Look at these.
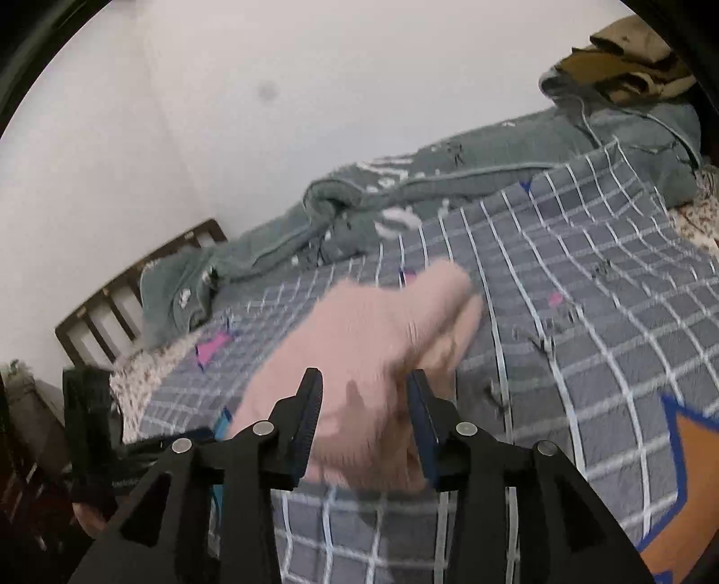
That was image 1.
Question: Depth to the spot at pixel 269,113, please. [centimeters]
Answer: 84.4 cm

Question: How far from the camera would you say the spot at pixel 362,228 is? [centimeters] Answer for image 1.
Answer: 56.0 cm

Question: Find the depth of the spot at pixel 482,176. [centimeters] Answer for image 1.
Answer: 43.0 cm

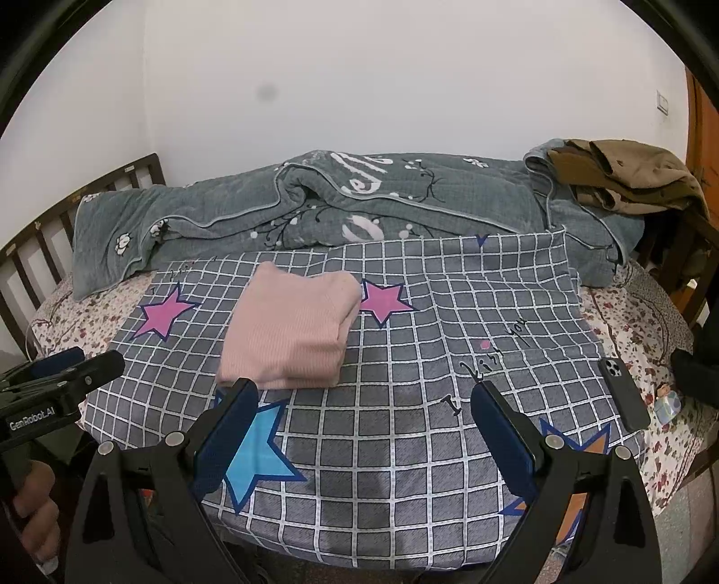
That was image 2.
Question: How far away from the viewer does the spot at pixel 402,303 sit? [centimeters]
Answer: 50.2 cm

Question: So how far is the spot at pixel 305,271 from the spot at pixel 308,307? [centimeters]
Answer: 19.5 cm

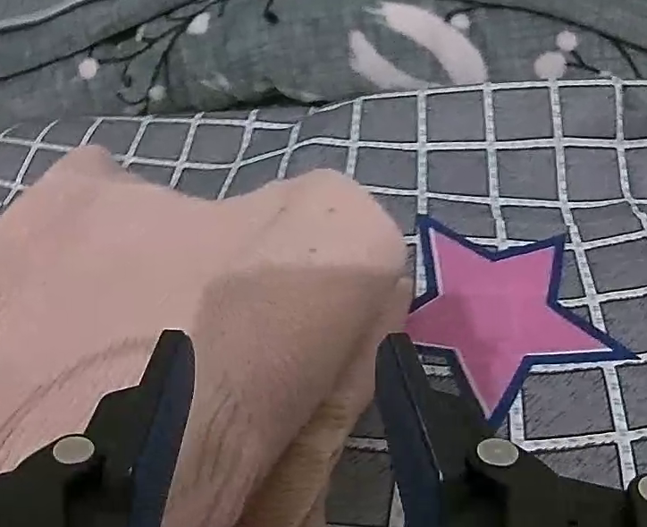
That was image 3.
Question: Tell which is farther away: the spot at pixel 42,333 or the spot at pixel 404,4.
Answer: the spot at pixel 404,4

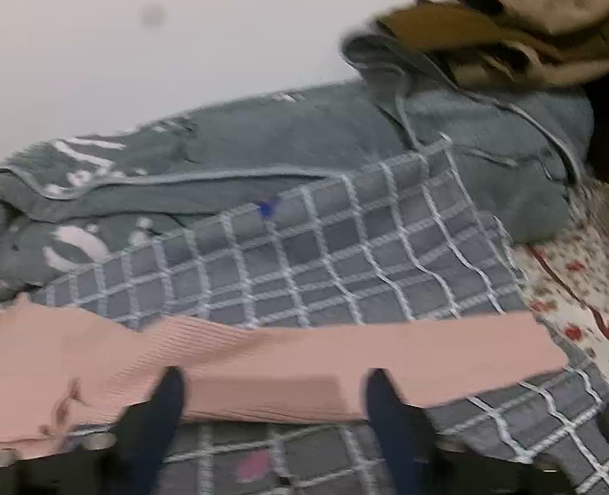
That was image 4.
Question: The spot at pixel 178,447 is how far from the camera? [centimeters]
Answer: 17.6 cm

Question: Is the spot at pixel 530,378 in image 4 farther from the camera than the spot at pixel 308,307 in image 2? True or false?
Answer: false

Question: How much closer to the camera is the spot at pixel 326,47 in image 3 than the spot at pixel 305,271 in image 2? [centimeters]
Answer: 23.0 cm

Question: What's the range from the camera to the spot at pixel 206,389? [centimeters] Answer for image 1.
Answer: 38.7 cm

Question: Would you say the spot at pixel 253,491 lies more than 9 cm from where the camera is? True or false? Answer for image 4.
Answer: true

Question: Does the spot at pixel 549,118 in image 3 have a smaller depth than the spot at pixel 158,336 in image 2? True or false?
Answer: true

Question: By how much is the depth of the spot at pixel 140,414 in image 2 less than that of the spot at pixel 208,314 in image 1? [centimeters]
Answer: 46.8 cm

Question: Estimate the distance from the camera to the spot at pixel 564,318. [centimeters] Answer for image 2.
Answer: 44.5 cm

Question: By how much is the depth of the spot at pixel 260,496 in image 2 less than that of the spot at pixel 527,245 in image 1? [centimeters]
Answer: 7.9 cm

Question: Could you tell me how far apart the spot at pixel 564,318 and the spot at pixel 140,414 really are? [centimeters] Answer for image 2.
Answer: 78.5 cm

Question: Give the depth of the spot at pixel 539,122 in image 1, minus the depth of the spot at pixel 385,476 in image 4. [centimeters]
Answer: 26.1 cm

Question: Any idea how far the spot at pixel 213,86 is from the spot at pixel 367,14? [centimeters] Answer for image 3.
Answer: 12.8 cm

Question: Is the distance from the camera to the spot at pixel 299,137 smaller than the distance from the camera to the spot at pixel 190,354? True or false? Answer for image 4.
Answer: false

